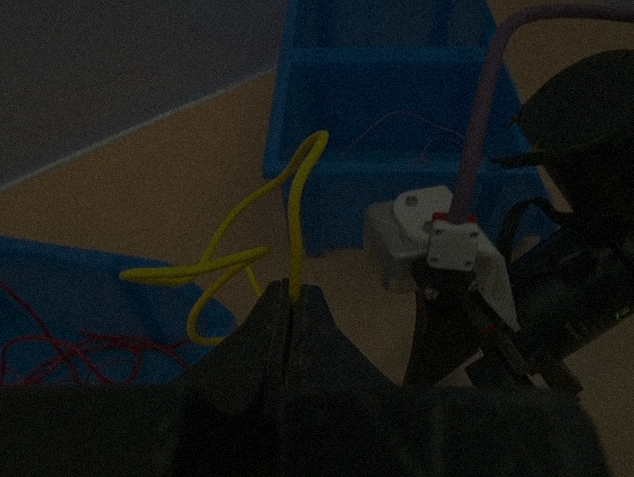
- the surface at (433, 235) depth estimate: 20.4cm.
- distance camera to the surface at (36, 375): 39.3cm.
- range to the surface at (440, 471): 3.1cm.
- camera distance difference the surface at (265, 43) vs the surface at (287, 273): 16.9cm.
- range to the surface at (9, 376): 39.4cm.
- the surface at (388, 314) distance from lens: 42.3cm.
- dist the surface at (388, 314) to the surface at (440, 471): 39.9cm.
